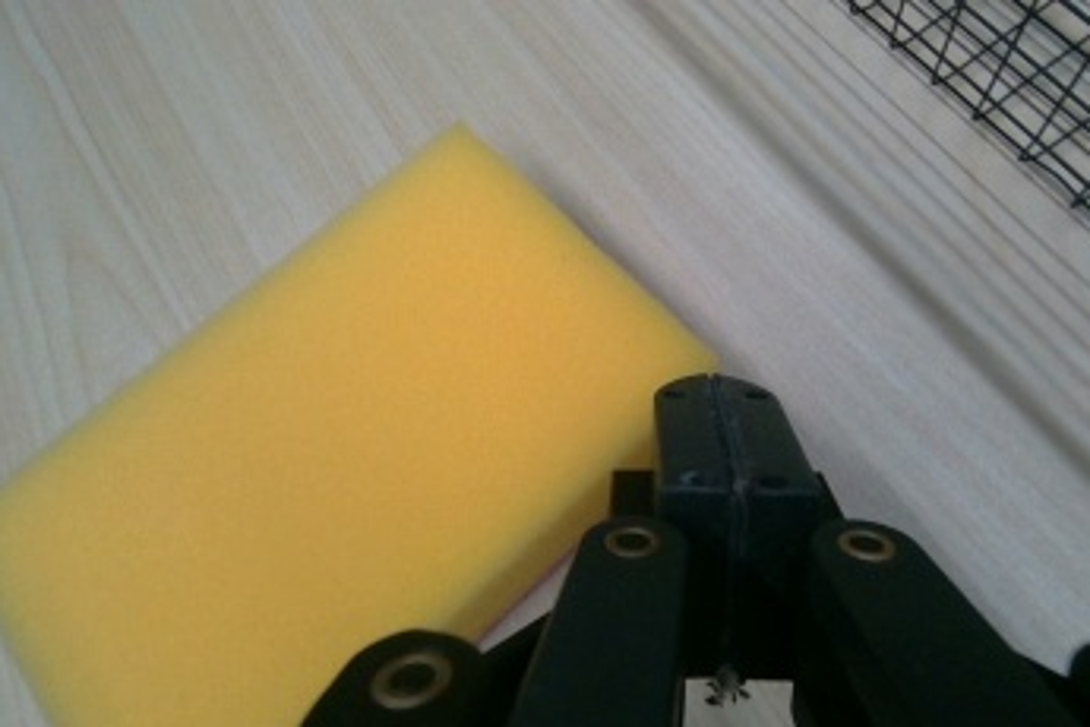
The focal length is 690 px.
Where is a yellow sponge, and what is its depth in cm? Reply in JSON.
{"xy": [323, 494], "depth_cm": 10.8}
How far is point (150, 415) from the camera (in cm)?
11.6
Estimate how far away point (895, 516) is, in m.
0.125
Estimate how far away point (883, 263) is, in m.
0.141
